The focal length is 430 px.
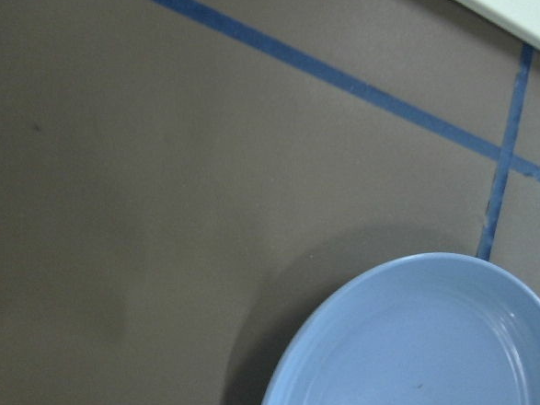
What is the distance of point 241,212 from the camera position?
218 millimetres

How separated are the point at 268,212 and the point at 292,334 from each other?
2.55 inches

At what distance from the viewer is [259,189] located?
0.22 m

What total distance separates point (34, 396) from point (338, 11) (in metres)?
0.24

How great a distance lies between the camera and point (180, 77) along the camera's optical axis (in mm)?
214

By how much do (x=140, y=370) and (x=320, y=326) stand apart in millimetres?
87

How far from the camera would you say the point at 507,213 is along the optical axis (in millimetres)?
267

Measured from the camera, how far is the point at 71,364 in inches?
7.49

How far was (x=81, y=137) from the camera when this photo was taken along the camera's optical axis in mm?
199

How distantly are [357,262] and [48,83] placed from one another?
0.579 feet

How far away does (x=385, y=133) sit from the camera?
24.5 centimetres

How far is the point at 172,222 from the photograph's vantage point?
208mm

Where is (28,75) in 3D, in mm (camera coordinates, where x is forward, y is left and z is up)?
(194, 108, 57)

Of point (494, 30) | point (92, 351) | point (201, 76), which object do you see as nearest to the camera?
point (92, 351)

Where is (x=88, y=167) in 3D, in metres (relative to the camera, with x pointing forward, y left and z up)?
(0.199, 0.083, 0.016)

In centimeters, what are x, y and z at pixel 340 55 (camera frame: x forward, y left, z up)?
(24.1, -4.0, 8.2)

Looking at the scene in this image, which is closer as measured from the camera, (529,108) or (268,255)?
(268,255)

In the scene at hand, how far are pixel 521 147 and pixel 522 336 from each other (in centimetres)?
11.8

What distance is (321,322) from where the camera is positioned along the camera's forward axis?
206 millimetres

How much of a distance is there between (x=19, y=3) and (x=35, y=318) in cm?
14.1

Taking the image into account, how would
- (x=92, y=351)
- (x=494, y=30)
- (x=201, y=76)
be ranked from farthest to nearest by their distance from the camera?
(x=494, y=30)
(x=201, y=76)
(x=92, y=351)

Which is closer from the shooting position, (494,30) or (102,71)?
(102,71)
